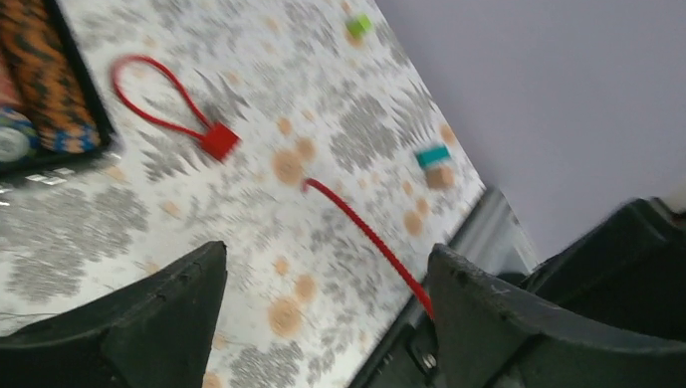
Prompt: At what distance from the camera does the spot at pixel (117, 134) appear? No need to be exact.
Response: 14 in

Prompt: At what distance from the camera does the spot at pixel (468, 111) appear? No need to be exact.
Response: 31 in

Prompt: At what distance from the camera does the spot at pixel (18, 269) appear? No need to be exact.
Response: 12 in

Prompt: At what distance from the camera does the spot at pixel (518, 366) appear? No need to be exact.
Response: 3 in

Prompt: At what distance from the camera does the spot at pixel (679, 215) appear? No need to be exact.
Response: 8 in

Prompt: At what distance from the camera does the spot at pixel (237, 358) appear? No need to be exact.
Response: 16 in

